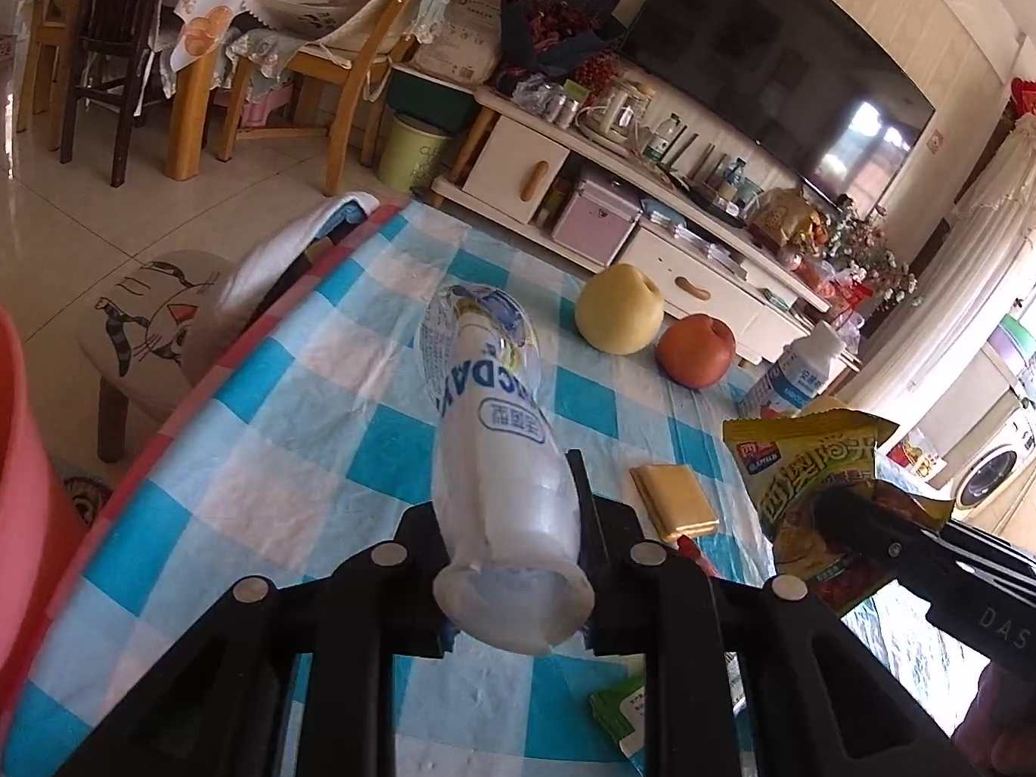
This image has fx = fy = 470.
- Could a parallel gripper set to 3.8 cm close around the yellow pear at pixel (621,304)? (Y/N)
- N.
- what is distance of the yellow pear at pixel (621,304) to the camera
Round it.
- Around 38 cm.
